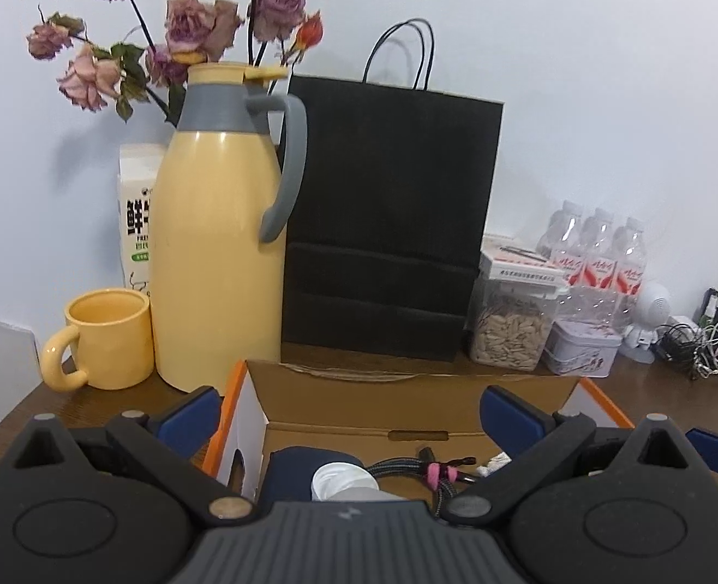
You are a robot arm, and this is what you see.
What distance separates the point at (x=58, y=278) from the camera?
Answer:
24.5 in or so.
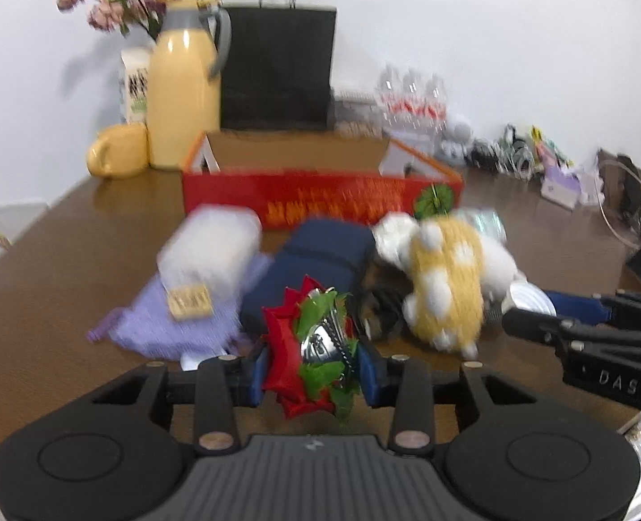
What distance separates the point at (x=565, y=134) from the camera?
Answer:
33.7 in or so.
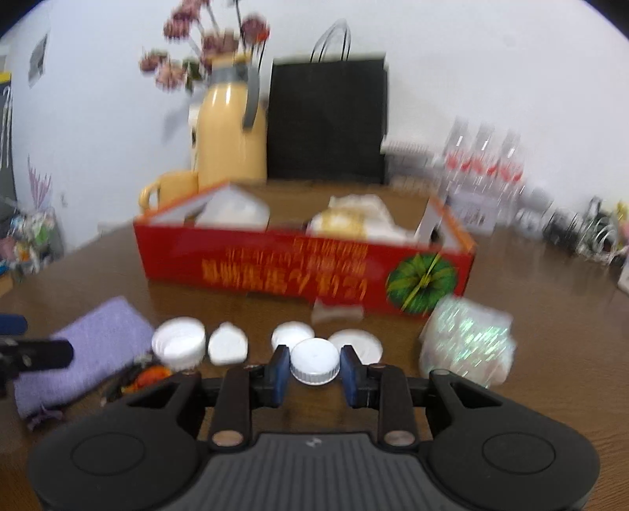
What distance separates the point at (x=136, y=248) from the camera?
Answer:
15.0 in or so.
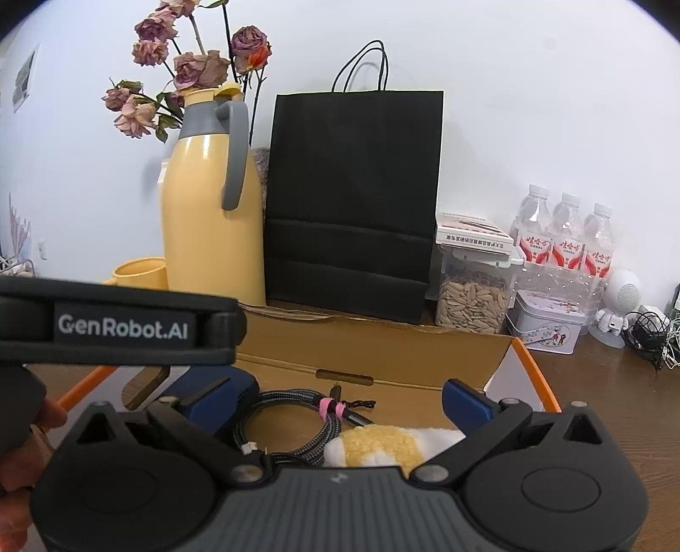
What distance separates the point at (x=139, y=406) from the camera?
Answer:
8.4 in or so.
